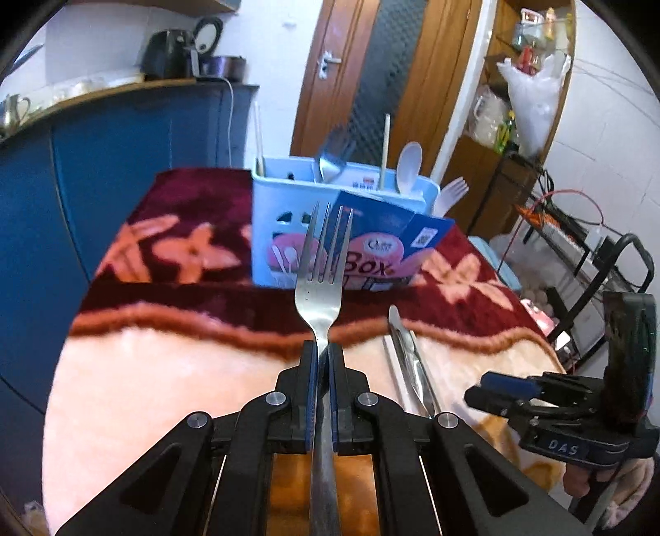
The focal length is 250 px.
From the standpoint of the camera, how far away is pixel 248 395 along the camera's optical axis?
6.20 inches

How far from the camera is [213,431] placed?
62mm

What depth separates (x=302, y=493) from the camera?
115mm

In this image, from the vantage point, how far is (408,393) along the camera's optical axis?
0.594 ft

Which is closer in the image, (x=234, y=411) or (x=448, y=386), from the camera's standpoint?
(x=234, y=411)

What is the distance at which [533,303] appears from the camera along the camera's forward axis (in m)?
0.45

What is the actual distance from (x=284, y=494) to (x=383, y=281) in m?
0.21

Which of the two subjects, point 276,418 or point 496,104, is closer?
point 276,418

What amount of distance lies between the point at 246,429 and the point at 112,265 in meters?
0.28

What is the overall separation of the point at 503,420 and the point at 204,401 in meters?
0.25

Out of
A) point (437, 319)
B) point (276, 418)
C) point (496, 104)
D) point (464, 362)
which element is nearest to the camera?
point (276, 418)

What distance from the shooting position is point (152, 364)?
15.2cm

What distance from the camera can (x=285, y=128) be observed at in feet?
4.23

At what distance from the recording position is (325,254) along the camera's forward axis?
141mm

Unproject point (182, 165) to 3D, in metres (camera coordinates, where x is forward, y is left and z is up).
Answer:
(0.799, 0.547, 0.453)

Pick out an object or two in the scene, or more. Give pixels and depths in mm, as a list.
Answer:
- utensil holder (267, 214): 189 mm
- blanket (165, 370): 152 mm

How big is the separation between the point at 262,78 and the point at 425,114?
0.95 meters

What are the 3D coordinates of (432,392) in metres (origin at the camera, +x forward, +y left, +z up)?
(0.183, -0.089, -0.091)
